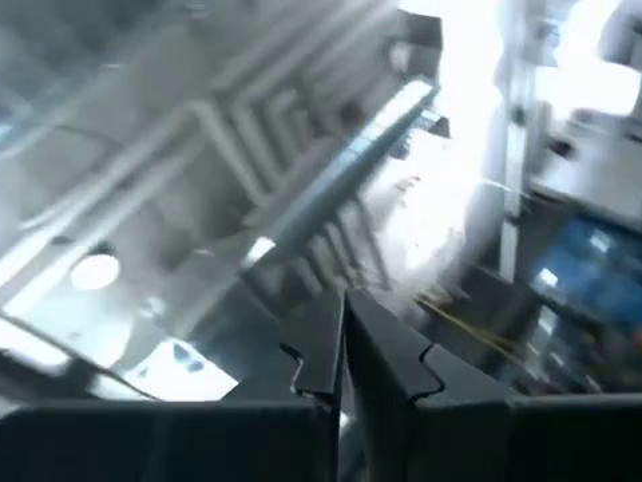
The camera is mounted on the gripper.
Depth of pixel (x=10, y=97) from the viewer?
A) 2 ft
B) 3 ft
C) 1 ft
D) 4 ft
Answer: D)
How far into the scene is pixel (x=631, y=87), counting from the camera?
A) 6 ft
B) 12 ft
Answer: B)
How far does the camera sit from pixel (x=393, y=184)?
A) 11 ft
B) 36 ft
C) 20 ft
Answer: A)
